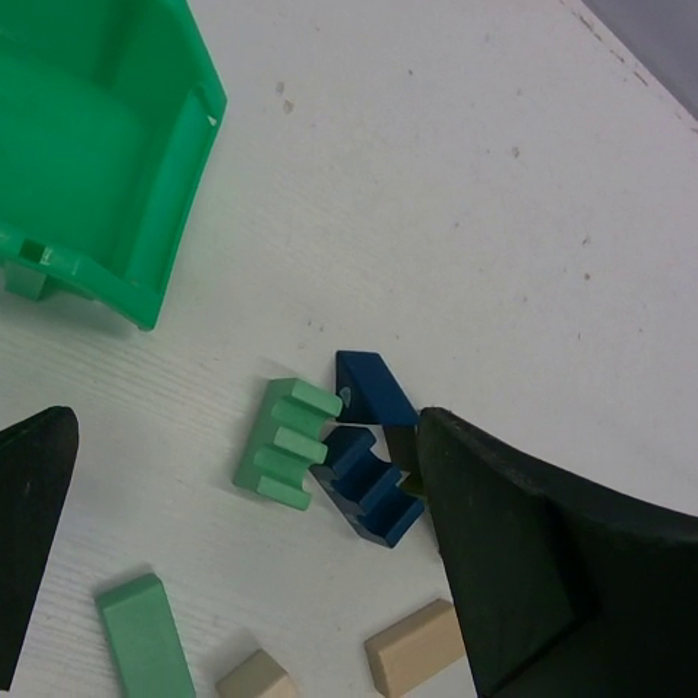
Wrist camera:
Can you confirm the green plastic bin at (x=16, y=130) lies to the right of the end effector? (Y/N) N.
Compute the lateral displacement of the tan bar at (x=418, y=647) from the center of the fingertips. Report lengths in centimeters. 9.1 cm right.
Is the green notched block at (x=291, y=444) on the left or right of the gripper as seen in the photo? Right.
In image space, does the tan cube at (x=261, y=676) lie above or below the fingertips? Below.
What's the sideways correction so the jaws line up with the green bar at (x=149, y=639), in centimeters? 4.8 cm left.
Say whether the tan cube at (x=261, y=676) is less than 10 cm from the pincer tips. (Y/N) N.
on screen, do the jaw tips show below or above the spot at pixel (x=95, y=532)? Above.
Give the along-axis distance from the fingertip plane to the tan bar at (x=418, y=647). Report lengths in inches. 0.3 in.
